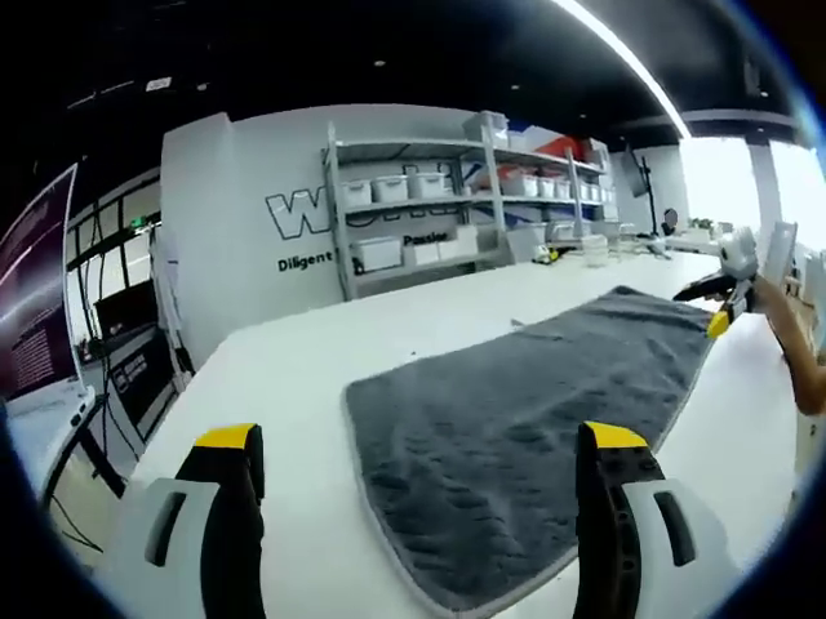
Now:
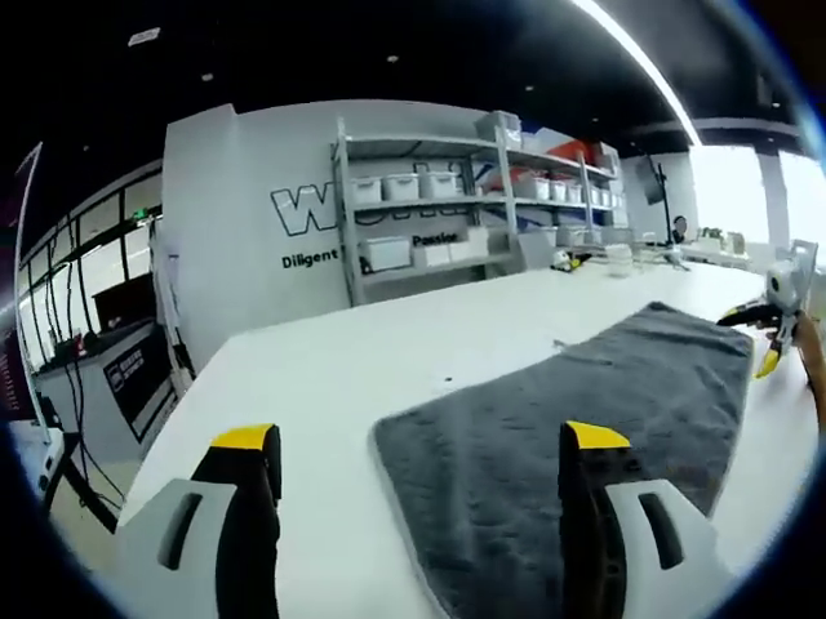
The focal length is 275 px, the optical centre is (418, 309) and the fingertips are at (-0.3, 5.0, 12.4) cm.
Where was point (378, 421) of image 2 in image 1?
[350, 383]
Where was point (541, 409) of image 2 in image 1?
[487, 373]
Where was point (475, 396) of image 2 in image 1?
[432, 364]
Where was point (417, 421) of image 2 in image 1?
[381, 382]
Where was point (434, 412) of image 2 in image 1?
[396, 377]
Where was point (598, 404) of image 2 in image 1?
[541, 371]
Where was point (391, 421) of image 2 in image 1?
[361, 383]
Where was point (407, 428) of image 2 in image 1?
[372, 388]
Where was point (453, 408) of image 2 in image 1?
[412, 373]
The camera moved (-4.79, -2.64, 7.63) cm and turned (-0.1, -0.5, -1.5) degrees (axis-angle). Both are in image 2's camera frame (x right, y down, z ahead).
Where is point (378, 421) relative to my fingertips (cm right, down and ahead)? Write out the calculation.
Same point in image 1: (350, 383)
Lens distortion: too large to triangulate
Depth by eye ~ 29.5 cm
Right of the camera ~ -4.6 cm
Down from the camera ~ 12.9 cm
Offset = (right, down, depth) - fingertips = (-4.6, 12.9, 29.5) - (-0.3, 5.0, 12.4) = (-4.3, 7.9, 17.1) cm
Between the fingers? no
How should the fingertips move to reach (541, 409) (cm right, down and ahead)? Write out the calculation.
Same point in image 1: (487, 373)
Lens distortion: too large to triangulate
Depth by eye ~ 27.5 cm
Right of the camera ~ 14.0 cm
Down from the camera ~ 11.4 cm
Offset = (right, down, depth) - fingertips = (14.0, 11.4, 27.5) - (-0.3, 5.0, 12.4) = (14.3, 6.4, 15.1) cm
Between the fingers? no
